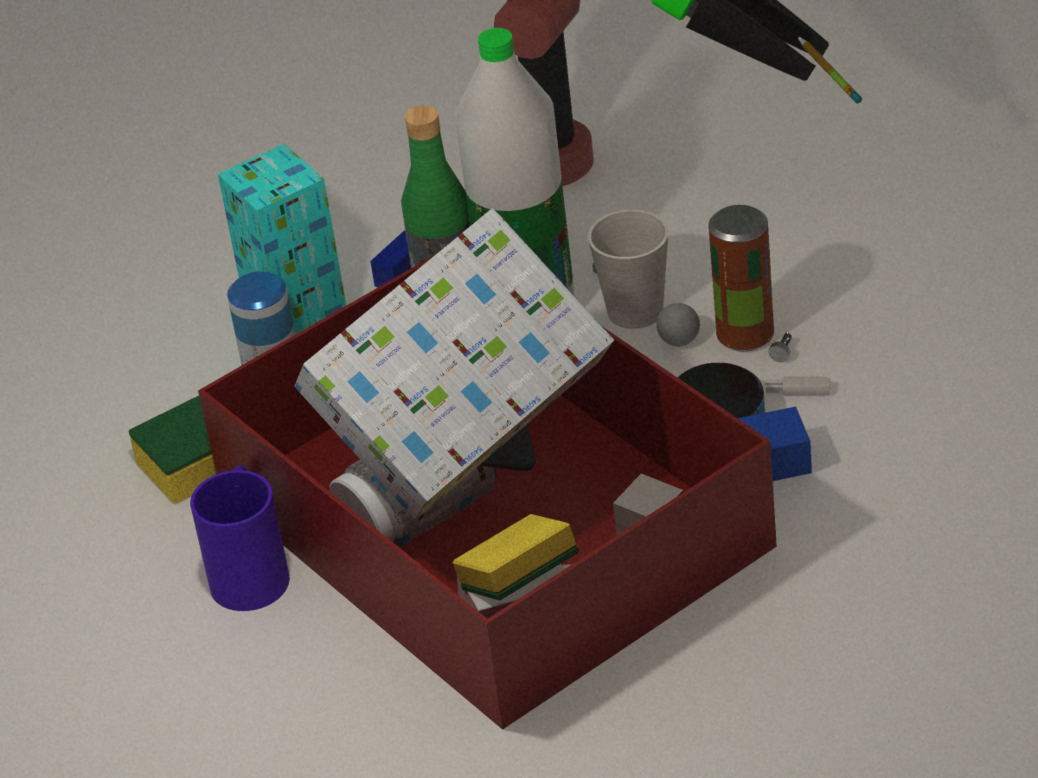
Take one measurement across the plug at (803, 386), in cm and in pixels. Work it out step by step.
True size: about 5.6 cm
Endpoints: (766, 386), (829, 386)
Size in pixels = 829 - 766 = 63 px
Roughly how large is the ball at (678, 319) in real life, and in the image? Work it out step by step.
True size: about 3.9 cm
Endpoints: (678, 302), (678, 346)
Size in pixels = 346 - 302 = 44 px
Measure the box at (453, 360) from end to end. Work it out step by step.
True size: about 22.3 cm
Endpoints: (351, 448), (554, 274)
Size in pixels = sqrt((554 - 351)^2 + (448 - 274)^2) = 267 px
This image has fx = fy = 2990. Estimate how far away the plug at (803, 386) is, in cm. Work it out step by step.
Distance from the camera = focal length * true size / size in pixels = 2990 * 5.6 / 63 = 265.8 cm
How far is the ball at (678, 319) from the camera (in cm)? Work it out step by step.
Distance from the camera = focal length * true size / size in pixels = 2990 * 3.9 / 44 = 265.0 cm
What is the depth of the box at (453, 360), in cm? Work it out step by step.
Distance from the camera = focal length * true size / size in pixels = 2990 * 22.3 / 267 = 249.7 cm
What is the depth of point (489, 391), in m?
2.460
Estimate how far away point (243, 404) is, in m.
2.619
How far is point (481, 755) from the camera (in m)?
2.386
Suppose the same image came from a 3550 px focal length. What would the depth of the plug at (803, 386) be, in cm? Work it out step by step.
Distance from the camera = focal length * true size / size in pixels = 3550 * 5.6 / 63 = 315.6 cm
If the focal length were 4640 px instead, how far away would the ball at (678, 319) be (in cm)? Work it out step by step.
Distance from the camera = focal length * true size / size in pixels = 4640 * 3.9 / 44 = 411.3 cm
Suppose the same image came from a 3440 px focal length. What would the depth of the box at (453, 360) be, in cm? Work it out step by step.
Distance from the camera = focal length * true size / size in pixels = 3440 * 22.3 / 267 = 287.3 cm
